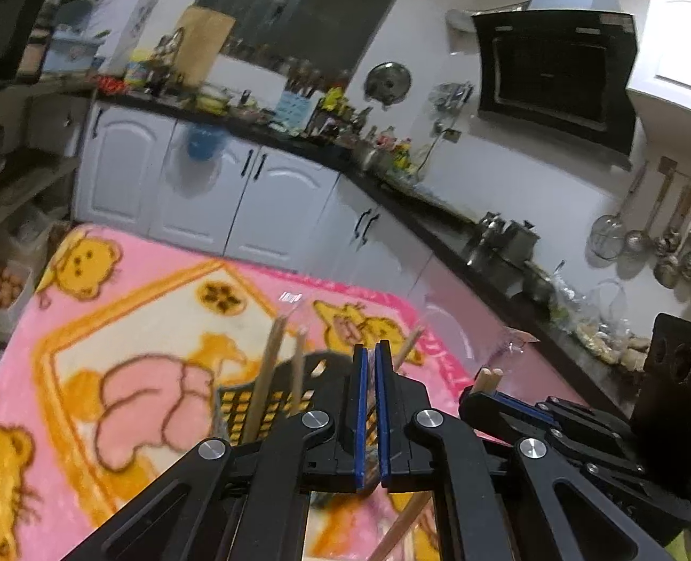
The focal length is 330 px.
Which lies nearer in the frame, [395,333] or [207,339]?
[207,339]

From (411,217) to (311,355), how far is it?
0.813 meters

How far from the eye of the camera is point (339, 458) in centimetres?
6.8

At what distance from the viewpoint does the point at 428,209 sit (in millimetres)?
1294

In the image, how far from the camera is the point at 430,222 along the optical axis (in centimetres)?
107.5

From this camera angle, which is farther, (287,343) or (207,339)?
(287,343)

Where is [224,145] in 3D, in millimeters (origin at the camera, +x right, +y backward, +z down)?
(-537, -1290, -585)

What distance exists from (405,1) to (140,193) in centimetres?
198.2

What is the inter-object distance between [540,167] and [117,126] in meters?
1.853

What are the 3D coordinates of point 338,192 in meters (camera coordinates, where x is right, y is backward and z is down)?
(-0.035, -1.528, -0.419)

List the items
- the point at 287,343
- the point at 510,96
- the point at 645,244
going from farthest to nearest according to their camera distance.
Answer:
1. the point at 510,96
2. the point at 645,244
3. the point at 287,343

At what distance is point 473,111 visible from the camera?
1.598 metres

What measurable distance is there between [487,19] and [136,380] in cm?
177.3

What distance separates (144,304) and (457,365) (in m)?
0.604

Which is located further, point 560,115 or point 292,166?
point 292,166

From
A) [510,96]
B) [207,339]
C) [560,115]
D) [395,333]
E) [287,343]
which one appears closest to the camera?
[207,339]

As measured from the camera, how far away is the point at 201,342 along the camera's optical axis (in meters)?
0.422

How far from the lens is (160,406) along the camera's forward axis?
30.7cm

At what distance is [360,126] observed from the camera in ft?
6.217

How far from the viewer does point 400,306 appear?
0.810 meters

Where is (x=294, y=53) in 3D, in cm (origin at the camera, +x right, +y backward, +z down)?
(-33.3, -165.5, -139.2)

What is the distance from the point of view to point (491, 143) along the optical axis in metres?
1.459

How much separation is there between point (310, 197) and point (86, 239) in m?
1.201
